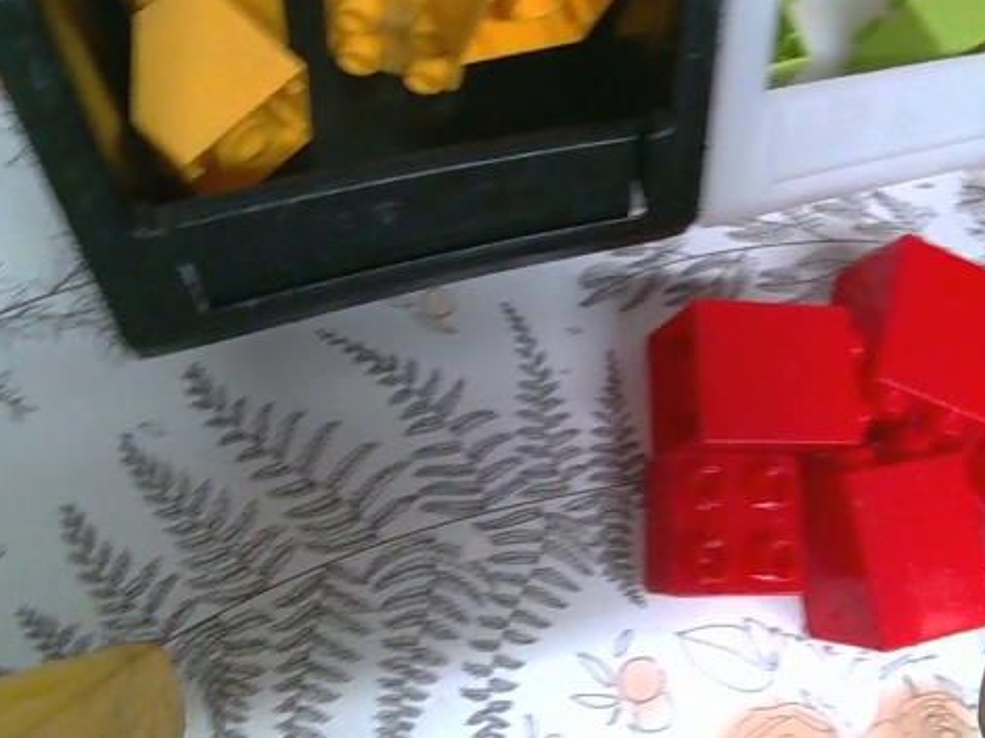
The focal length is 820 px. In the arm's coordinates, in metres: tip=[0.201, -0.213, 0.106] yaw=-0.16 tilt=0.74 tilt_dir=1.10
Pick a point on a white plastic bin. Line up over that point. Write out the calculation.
White plastic bin: pixel (896, 109)
Spot straight below the gripper: (469, 632)
Gap right in the image ≈ 0.091 m
Gap up in the image ≈ 0.116 m
Image right, in the arm's axes = (cos(yaw), sin(yaw)) = (cos(-0.16), sin(-0.16)) = (0.987, -0.159)
Image up, in the arm's axes = (-sin(yaw), cos(yaw)) = (0.159, 0.987)
Move = gap right * image right + gap up * image up = 0.091 * (0.987, -0.159) + 0.116 * (0.159, 0.987) = (0.108, 0.100) m
Goal = tip + move = (0.201, -0.213) + (0.108, 0.100) = (0.309, -0.113) m
Distance to move = sqrt(0.108^2 + 0.100^2) = 0.147 m
Lined up already (within 0.02 m)? 0.147 >= 0.02, so no
